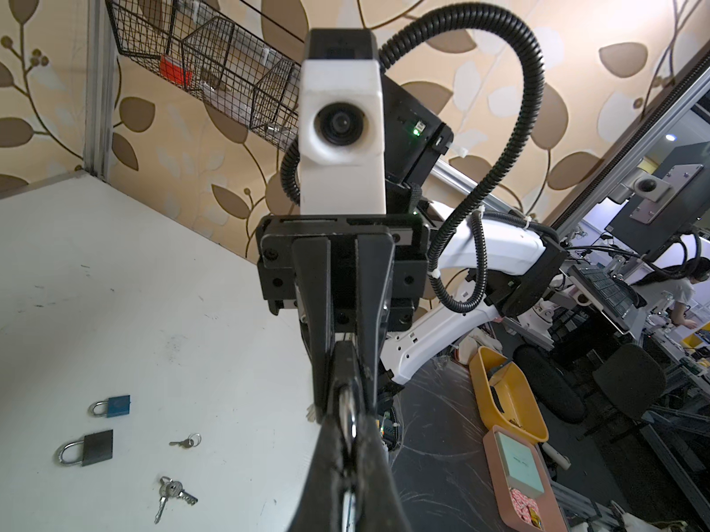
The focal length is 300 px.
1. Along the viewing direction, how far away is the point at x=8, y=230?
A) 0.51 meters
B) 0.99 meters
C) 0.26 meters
A)
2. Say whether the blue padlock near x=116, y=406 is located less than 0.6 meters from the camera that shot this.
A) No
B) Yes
B)
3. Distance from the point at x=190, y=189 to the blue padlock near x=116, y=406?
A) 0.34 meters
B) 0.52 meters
B)
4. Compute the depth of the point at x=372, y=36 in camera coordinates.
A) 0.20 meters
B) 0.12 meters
B)
